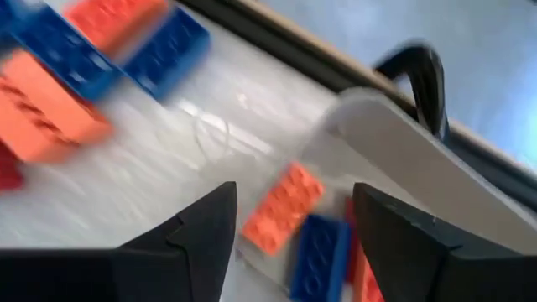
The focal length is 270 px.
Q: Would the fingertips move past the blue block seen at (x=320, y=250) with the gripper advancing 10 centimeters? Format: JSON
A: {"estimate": true}
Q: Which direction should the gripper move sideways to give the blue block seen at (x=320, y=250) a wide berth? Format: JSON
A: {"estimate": "left"}
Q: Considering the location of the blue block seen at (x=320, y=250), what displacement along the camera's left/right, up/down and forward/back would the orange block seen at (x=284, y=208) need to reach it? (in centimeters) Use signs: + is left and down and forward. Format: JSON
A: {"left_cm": -2.5, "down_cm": 3.0, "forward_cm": 0.2}
